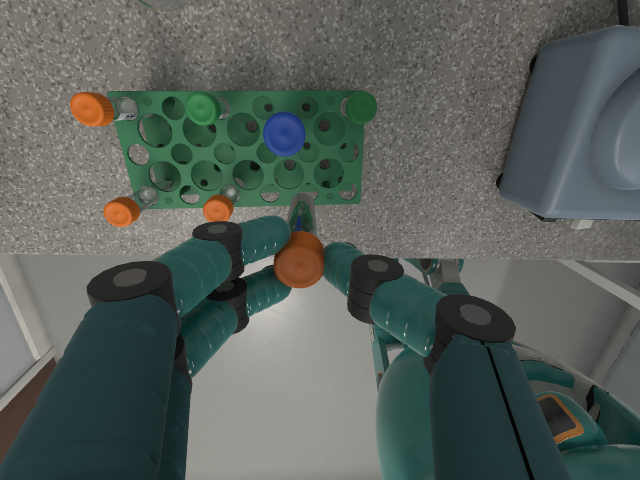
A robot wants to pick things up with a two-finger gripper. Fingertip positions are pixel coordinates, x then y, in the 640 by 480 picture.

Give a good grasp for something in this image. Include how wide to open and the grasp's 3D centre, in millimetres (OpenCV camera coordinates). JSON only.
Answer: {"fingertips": [[118, 179], [155, 222]], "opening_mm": 43, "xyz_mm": [-151, -32, 252]}

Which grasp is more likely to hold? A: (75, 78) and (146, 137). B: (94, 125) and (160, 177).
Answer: A

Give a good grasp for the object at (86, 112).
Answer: [[104, 75], [122, 139]]

